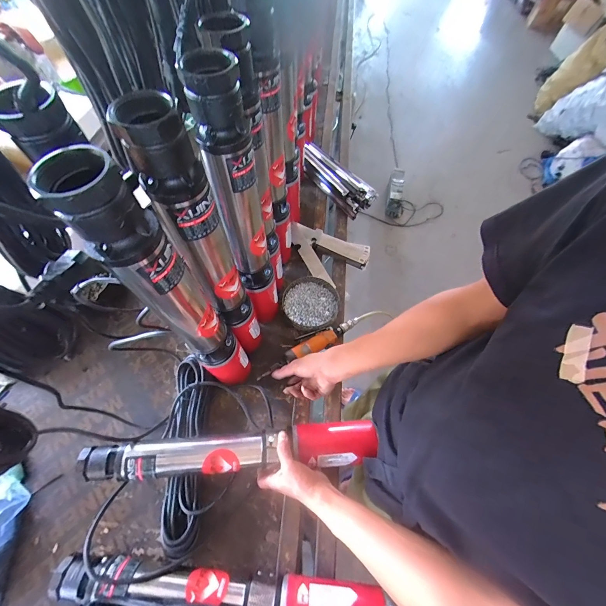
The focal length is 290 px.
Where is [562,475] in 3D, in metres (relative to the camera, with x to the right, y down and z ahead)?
(0.203, 0.134, 0.227)

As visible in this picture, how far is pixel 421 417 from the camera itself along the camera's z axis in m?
0.391

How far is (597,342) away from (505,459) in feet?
0.439

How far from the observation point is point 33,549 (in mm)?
519

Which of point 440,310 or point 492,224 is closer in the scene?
point 492,224

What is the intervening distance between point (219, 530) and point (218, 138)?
63.6cm

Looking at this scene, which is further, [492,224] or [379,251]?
[379,251]

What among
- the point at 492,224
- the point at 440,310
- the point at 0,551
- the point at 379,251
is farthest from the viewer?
the point at 379,251

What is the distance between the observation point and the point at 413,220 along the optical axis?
2091 mm

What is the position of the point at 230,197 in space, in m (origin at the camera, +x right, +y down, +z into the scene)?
(-0.098, -0.142, 0.389)

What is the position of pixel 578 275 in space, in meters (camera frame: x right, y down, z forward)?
(0.219, -0.022, 0.230)

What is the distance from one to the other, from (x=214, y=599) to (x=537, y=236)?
65.6cm

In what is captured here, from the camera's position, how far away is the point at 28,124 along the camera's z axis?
9.23 inches

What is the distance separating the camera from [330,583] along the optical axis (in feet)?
1.530

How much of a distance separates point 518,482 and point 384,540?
0.217m

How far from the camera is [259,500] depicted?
55.6cm

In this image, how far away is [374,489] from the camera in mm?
491

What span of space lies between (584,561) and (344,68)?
1.675 meters

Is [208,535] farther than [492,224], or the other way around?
[208,535]

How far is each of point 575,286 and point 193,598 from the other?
2.080 feet

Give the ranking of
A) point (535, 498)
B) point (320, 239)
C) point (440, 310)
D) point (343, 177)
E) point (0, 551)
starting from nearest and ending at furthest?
point (535, 498)
point (440, 310)
point (0, 551)
point (320, 239)
point (343, 177)

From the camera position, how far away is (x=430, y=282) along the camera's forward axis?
205.8cm

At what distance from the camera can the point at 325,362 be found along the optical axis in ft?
1.727
